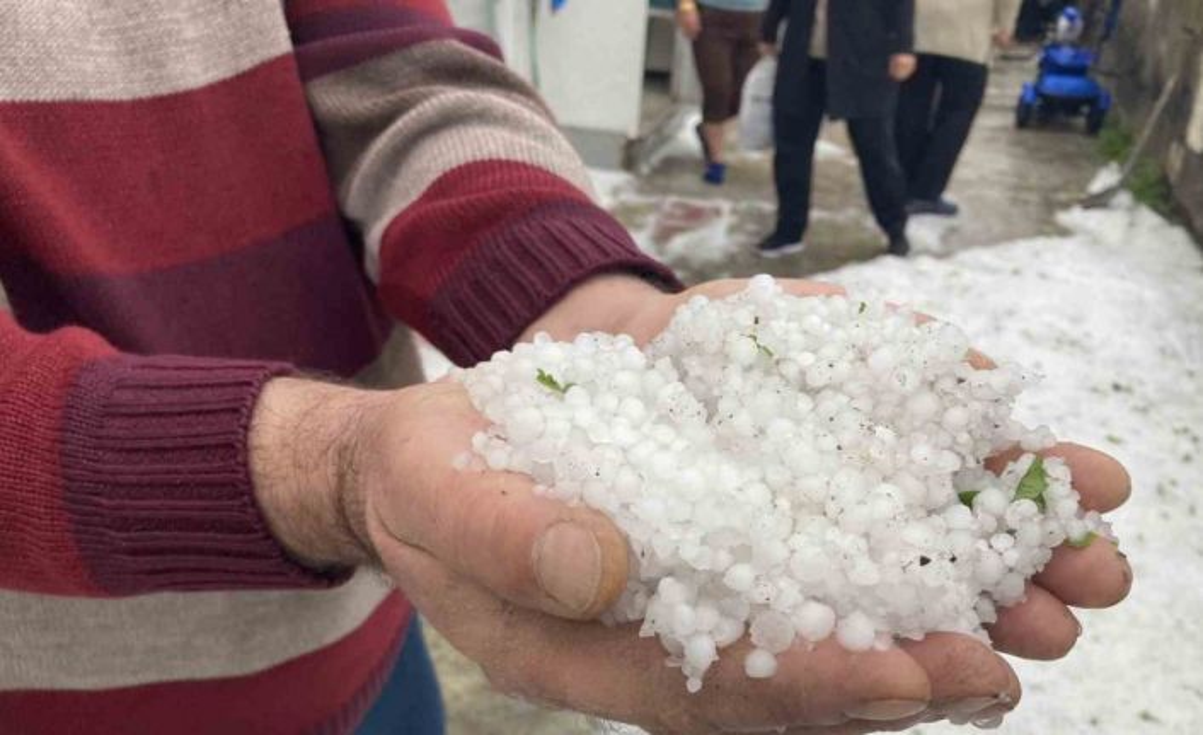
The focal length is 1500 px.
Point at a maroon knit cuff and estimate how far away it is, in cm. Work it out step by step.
Location: (171, 476)
Edge pixels: (120, 357), (218, 589)
Span in pixels = sqrt((218 - 120)^2 + (589 - 357)^2) = 252 px
Real span: about 7.9 cm
Distance = focal length * real span / span in pixels = 1500 * 7.9 / 252 = 47.0 cm
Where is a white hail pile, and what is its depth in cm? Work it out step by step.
Location: (789, 471)
Edge pixels: (472, 399), (1106, 532)
Span in pixels = sqrt((1106 - 472)^2 + (532 - 399)^2) = 648 px
Real span: about 21.0 cm
Distance = focal length * real span / span in pixels = 1500 * 21.0 / 648 = 48.6 cm
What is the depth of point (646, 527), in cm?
46.3
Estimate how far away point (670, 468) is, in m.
0.474
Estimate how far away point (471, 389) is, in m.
0.488
